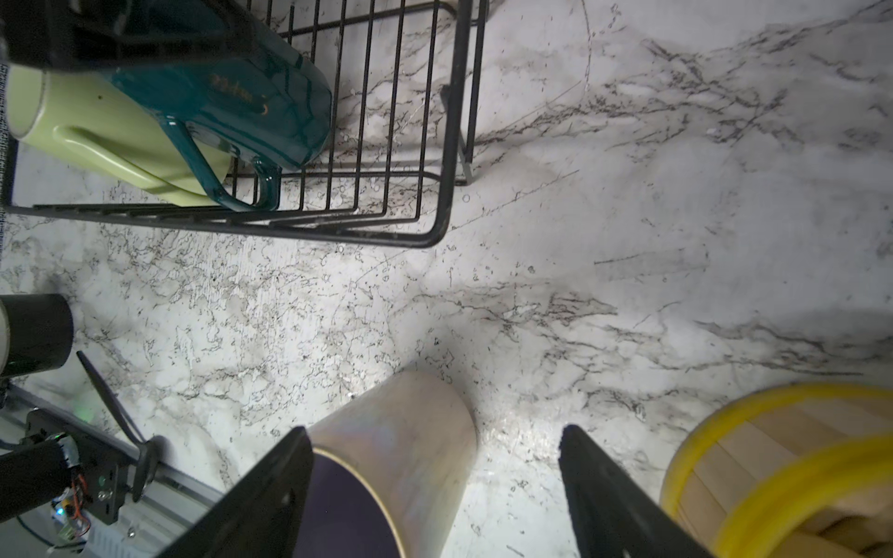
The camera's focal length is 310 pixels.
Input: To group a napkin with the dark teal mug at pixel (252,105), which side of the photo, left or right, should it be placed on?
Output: Left.
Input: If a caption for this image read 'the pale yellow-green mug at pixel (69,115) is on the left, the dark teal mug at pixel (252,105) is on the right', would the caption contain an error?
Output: No.
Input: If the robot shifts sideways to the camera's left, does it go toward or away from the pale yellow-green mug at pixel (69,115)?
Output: Toward.
